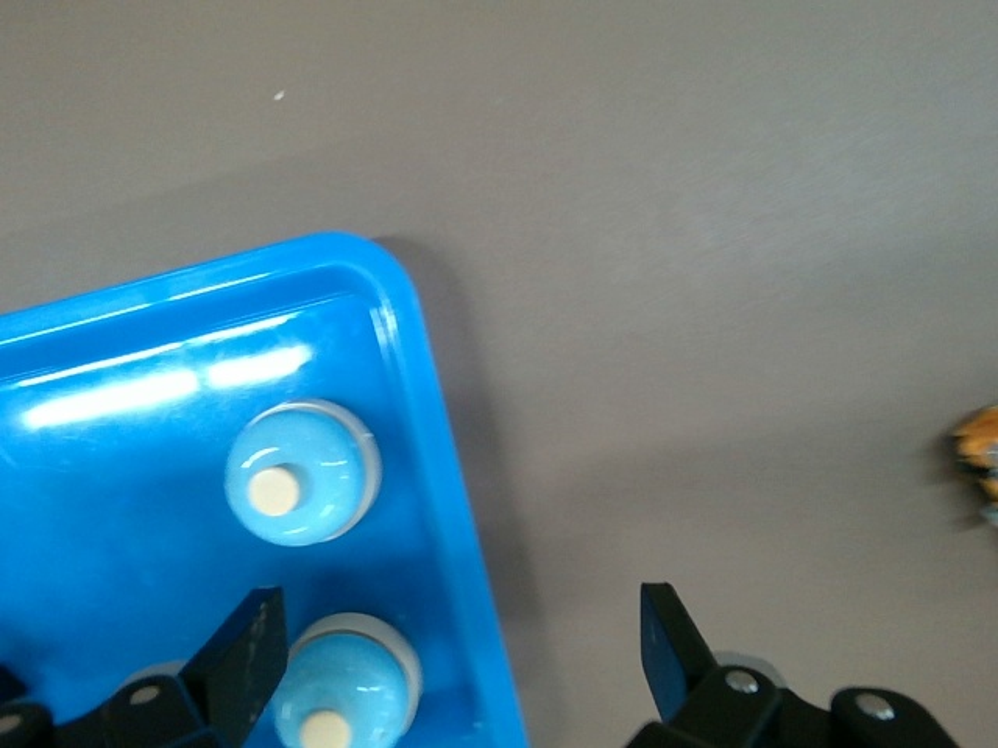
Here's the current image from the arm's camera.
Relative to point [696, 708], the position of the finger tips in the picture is higher.
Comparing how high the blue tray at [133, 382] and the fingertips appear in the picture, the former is higher.
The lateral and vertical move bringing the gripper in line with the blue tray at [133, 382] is 6 inches left and 2 inches up.
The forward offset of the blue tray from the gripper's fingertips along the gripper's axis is 5 inches.
